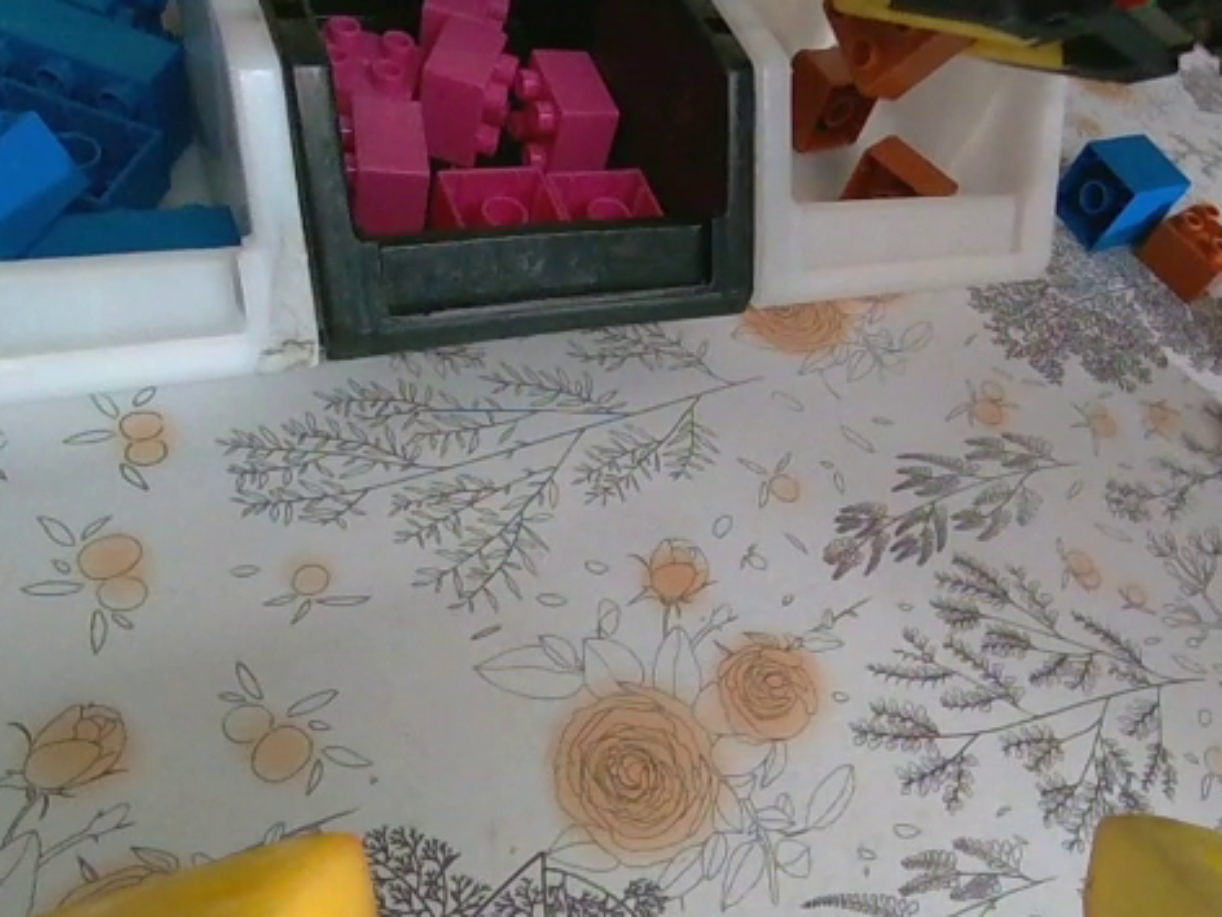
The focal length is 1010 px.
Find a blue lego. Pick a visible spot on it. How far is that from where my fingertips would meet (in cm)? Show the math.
Where the fingertips would meet: at (729, 876), depth ~ 9.4 cm
Blue lego: at (1122, 187), depth ~ 40.0 cm
Forward = object depth - fingertip depth = 40.0 - 9.4 = 30.6 cm
Right of the fingertips ~ 16.2 cm
Down from the fingertips ~ -16.1 cm
Total distance = sqrt(forward**2 + right**2 + down**2) = sqrt(30.6**2 + 16.2**2 + (-16.1)**2) = 38.2 cm
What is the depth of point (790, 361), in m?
0.327
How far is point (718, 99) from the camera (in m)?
0.274
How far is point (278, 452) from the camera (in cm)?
25.3
